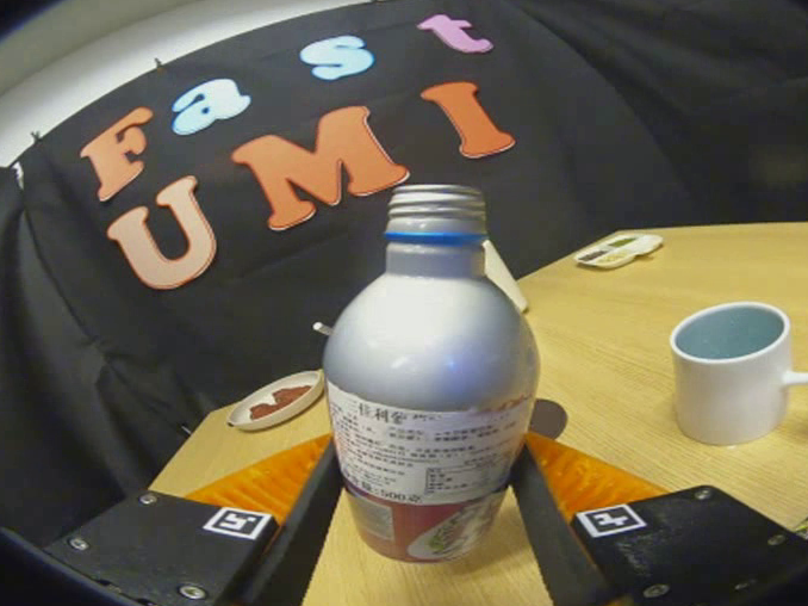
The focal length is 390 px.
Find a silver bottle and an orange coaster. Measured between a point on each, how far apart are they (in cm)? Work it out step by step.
Silver bottle: pixel (429, 372), depth ≈ 8.9 cm
Orange coaster: pixel (263, 478), depth ≈ 10.1 cm
Difference in the image plane ≈ 6.5 cm
Depth difference = 10.1 − 8.9 = 1.2 cm
Distance = √(difference in the image plane² + depth difference²) = √(6.5² + 1.2²) = 6.6 cm
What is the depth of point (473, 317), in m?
0.094
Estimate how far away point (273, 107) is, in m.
0.664
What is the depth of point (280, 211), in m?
0.718
